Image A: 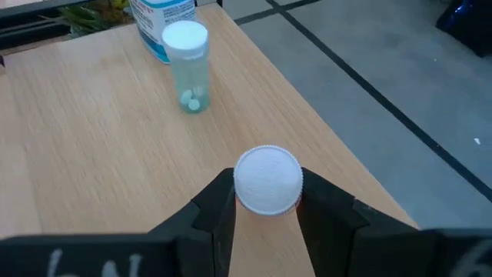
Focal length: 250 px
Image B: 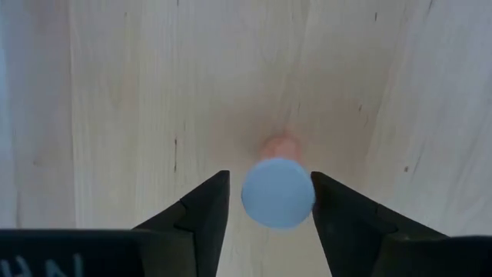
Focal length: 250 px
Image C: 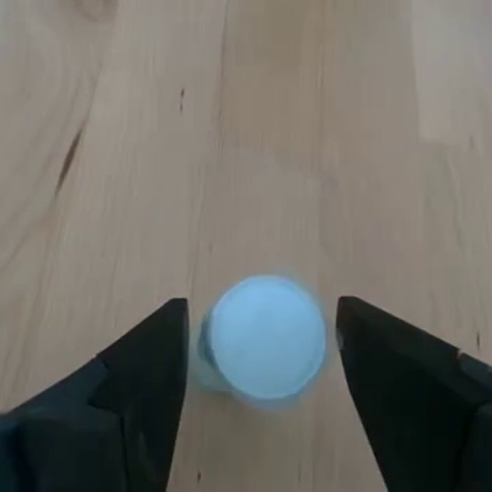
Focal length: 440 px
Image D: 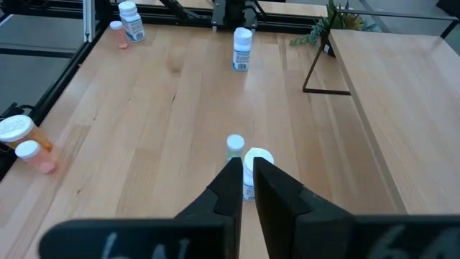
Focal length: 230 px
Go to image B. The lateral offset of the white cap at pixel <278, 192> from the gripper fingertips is 0.001 m right.
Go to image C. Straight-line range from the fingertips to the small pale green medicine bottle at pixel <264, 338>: 0.019 m.
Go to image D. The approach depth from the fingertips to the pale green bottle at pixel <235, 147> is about 0.218 m.
